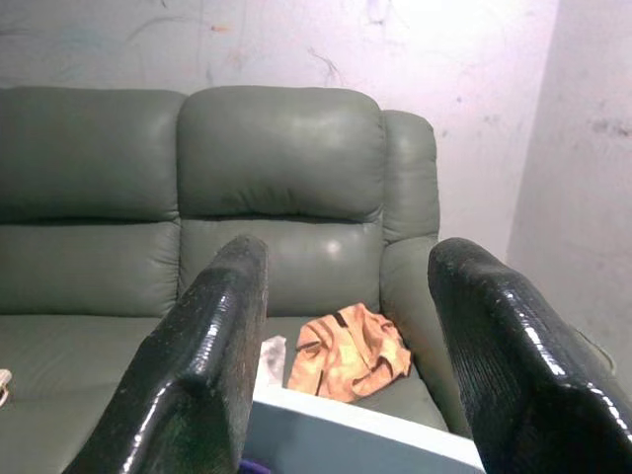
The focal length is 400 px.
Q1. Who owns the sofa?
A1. The photo can't tell.

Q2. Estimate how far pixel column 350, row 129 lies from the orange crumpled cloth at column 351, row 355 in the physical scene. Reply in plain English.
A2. The 3D distance between the orange crumpled cloth at column 351, row 355 and pixel column 350, row 129 comes to 0.539 metres.

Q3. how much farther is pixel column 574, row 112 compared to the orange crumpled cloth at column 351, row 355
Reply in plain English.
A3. The front-to-back separation from the orange crumpled cloth at column 351, row 355 back to pixel column 574, row 112 is 0.260 metres.

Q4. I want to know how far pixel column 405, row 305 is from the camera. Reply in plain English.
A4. The z-distance from the camera to pixel column 405, row 305 is 0.874 metres.

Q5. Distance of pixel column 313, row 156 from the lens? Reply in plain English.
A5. The distance between the lens and pixel column 313, row 156 is 0.969 metres.

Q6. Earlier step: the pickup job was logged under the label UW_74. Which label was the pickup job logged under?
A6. The pickup job was logged under UW_74.

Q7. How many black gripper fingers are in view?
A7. Two gripper fingers.

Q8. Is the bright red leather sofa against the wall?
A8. The sofa is against the wall, but it is grey-green, not bright red.

